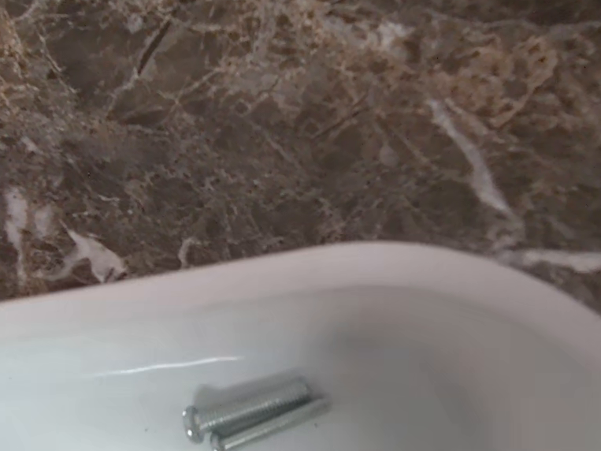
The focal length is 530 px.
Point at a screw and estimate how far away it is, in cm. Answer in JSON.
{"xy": [223, 441], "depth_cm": 14.4}
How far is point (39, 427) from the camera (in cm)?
15.4
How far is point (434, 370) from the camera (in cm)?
13.6
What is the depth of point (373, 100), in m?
0.143
